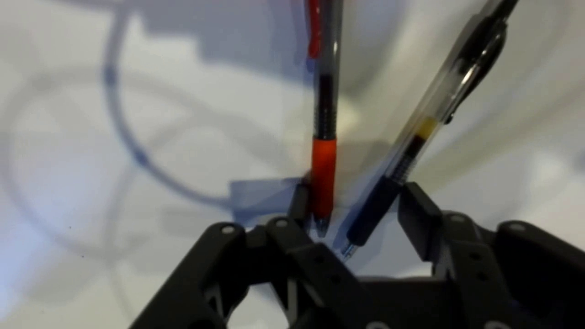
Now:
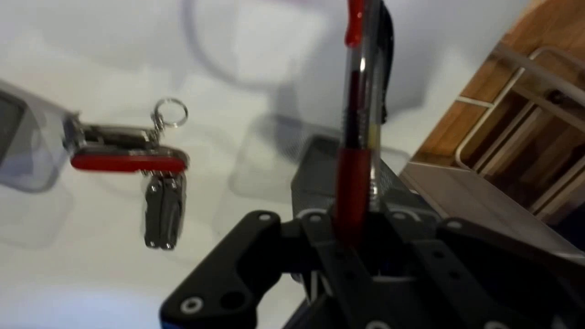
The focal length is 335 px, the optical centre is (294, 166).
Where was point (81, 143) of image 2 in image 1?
out of view
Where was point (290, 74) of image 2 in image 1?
hidden
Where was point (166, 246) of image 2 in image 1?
out of view
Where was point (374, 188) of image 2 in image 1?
on the gripper
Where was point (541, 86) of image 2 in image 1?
out of view
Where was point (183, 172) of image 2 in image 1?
out of view
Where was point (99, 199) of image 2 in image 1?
out of view
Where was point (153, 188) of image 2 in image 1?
out of view
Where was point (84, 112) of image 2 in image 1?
out of view
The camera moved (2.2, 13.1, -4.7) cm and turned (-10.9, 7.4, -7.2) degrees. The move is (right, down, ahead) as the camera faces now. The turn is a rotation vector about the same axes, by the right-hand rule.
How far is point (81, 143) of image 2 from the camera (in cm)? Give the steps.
Match in image 1: out of view, so can't triangulate
Estimated depth ≈ 27.9 cm
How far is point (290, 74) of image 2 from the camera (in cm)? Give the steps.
Match in image 1: hidden, so can't triangulate
Estimated depth ≈ 27.5 cm
